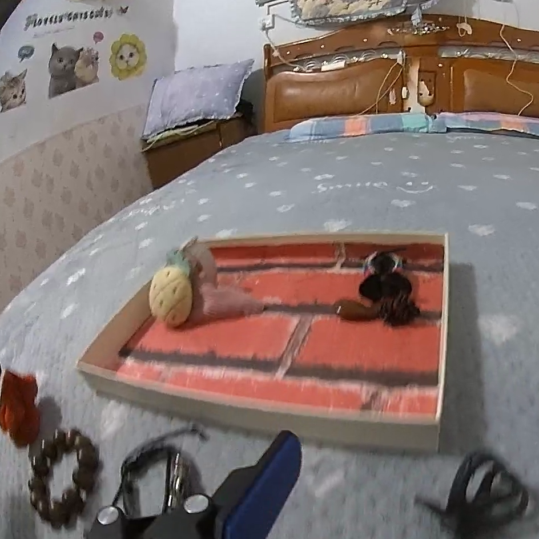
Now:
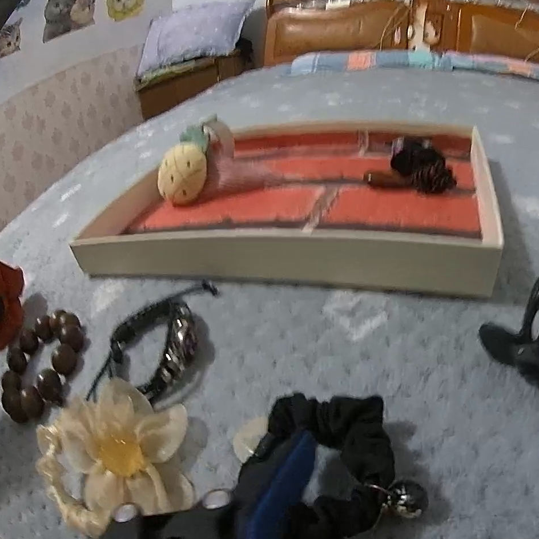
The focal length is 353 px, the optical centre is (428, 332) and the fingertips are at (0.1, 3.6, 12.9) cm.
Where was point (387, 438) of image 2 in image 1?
out of view
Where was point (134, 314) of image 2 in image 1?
[138, 451]
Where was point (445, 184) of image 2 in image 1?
[408, 315]
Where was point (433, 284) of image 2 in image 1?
[385, 442]
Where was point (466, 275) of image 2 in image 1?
[412, 440]
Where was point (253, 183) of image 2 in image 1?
[234, 311]
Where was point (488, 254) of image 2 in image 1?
[428, 427]
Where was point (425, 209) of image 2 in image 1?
[388, 348]
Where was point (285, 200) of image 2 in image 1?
[262, 333]
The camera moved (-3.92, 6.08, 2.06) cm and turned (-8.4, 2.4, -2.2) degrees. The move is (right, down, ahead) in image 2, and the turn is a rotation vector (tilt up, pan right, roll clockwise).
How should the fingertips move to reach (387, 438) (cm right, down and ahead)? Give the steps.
Same point in image 1: out of view, so can't triangulate
Depth ≈ 12.0 cm
Right of the camera = (x − centre x) × depth / focal length = (387 − 428) × 12.0 / 353 = -1.4 cm
Down from the camera = (y − centre y) × depth / focal length = (438 − 332) × 12.0 / 353 = 3.6 cm
Offset = (right, down, depth) − fingertips = (-1.4, 3.6, 12.0) − (0.1, 3.6, 12.9) = (-1.5, 0.0, -0.9) cm
Is that point where the fingertips would close? yes
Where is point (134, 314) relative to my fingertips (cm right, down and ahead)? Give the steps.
Same point in image 1: (138, 451)
Lens distortion: too large to triangulate
Depth ≈ 15.7 cm
Right of the camera ≈ -17.8 cm
Down from the camera ≈ -1.1 cm
Offset = (right, down, depth) − fingertips = (-17.8, -1.1, 15.7) − (0.1, 3.6, 12.9) = (-17.9, -4.7, 2.8) cm
Is that point where the fingertips would close? no
